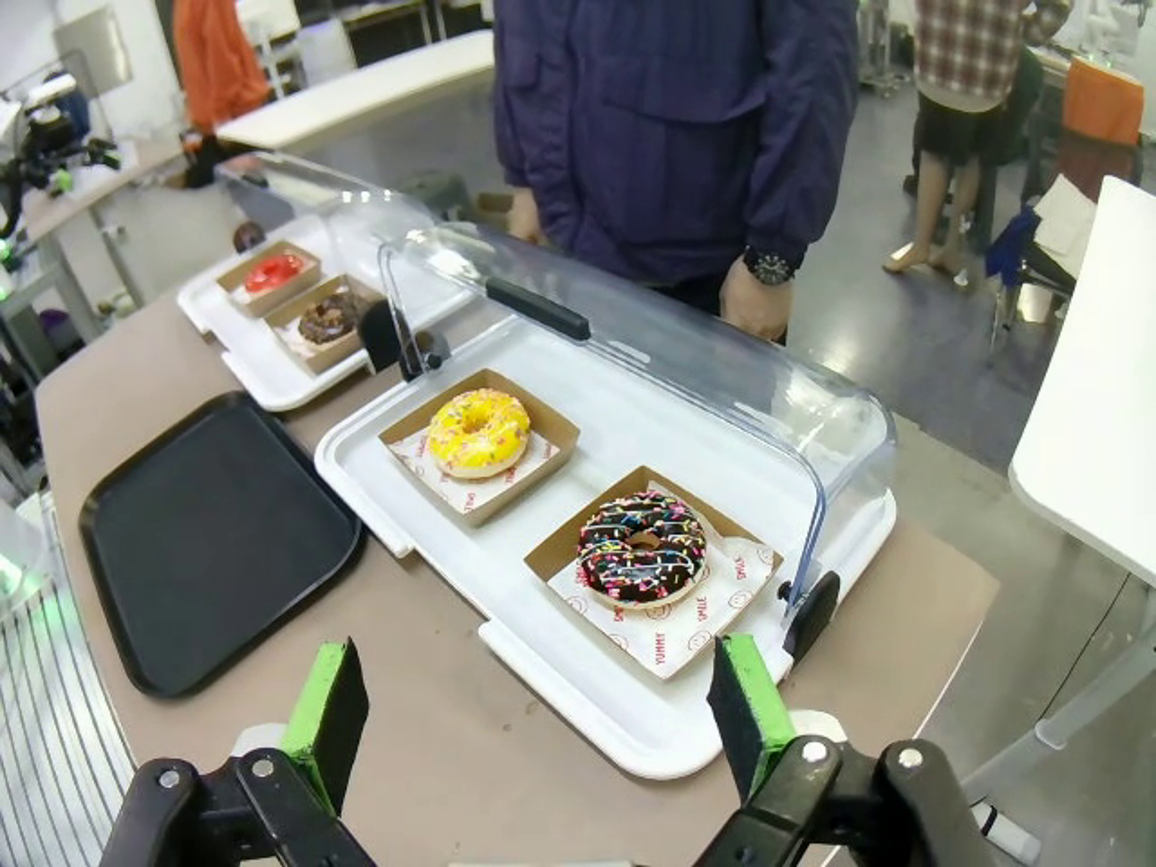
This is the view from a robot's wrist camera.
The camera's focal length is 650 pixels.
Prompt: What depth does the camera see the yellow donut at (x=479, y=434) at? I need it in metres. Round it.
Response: Its depth is about 0.56 metres.

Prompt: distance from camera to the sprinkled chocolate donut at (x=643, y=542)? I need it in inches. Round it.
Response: 18 inches from the camera.

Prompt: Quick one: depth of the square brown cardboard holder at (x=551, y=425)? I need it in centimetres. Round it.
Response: Close to 58 centimetres.

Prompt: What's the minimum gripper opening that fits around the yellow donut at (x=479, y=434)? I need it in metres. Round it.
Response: Roughly 0.09 metres.

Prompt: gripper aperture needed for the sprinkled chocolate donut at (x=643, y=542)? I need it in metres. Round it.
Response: Maybe 0.09 metres.

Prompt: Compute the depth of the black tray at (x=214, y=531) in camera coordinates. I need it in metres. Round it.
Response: Approximately 0.56 metres.

